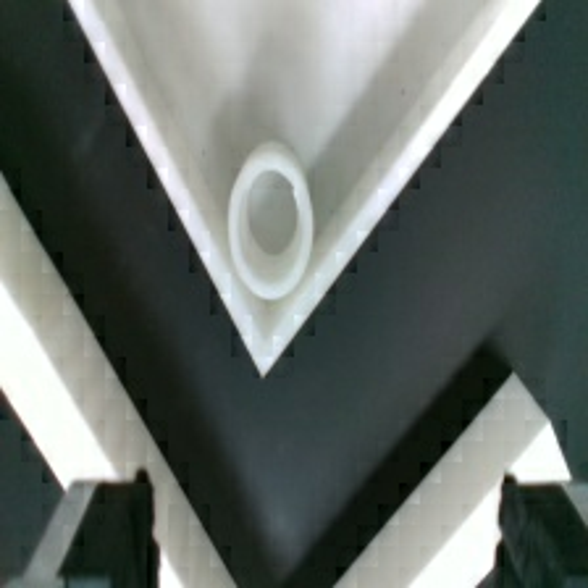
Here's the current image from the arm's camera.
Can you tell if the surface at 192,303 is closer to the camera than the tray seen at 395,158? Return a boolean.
False
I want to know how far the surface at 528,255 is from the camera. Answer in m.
~0.195 metres
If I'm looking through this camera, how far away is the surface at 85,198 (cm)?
~18.1 centimetres
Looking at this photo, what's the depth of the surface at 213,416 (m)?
~0.201 metres
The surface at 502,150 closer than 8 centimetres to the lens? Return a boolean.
False
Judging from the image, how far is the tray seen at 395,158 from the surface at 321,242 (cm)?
~3.6 centimetres
